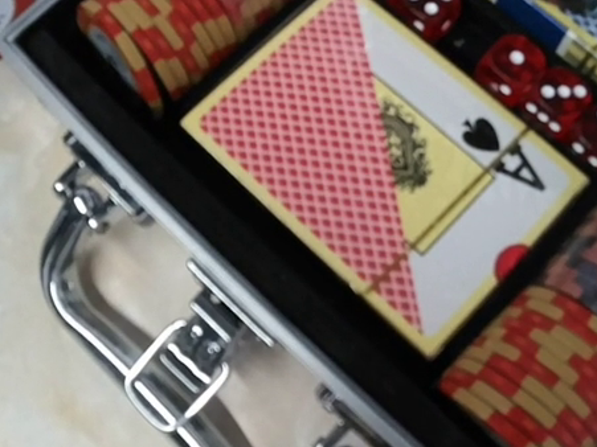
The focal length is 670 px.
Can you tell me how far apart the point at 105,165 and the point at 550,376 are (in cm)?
11.7

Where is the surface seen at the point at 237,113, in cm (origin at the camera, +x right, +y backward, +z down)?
(-1.6, -17.9, -3.0)

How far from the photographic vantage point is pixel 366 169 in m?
0.17

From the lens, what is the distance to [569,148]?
0.594ft

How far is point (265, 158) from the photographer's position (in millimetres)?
175

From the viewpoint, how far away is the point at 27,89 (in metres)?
0.21

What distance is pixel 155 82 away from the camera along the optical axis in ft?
0.57

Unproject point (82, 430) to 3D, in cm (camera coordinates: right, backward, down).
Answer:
(-6.1, -18.2, 5.8)

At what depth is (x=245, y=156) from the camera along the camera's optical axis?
176 millimetres

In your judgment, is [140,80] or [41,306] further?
[41,306]

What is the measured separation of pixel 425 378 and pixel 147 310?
0.265 feet

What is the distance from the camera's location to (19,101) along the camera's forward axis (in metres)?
0.21

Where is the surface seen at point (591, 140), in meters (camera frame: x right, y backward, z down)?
(0.081, -0.177, -0.023)

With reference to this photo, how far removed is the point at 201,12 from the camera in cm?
17.2

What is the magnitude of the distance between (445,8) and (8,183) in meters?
0.14

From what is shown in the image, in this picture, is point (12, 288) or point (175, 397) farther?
point (12, 288)

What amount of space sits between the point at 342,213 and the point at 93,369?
0.276 feet

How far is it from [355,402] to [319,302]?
0.082ft

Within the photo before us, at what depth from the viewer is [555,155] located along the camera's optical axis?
6.72 inches

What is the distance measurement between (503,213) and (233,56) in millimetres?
85

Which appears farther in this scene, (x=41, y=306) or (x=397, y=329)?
(x=41, y=306)
